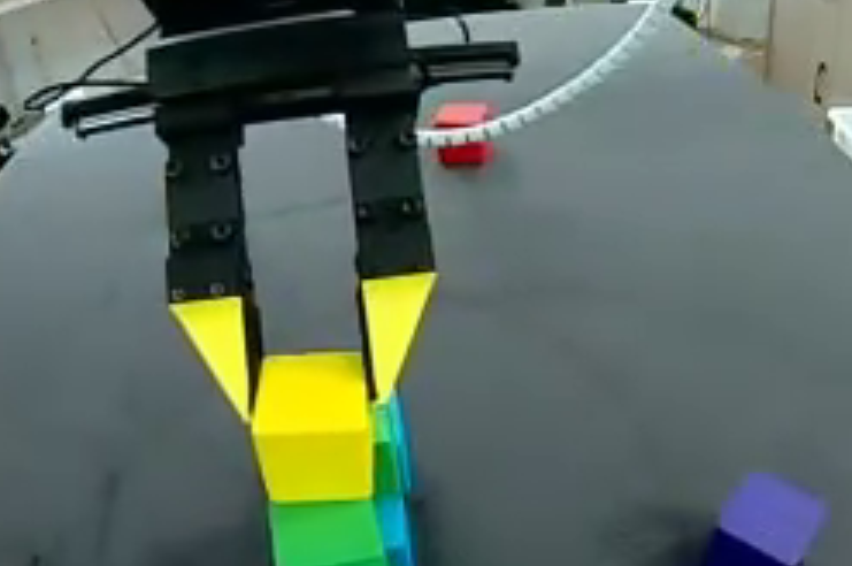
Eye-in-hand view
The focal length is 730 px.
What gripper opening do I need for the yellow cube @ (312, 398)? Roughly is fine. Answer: Approx. 31 mm
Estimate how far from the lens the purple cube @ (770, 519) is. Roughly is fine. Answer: Approx. 215 mm
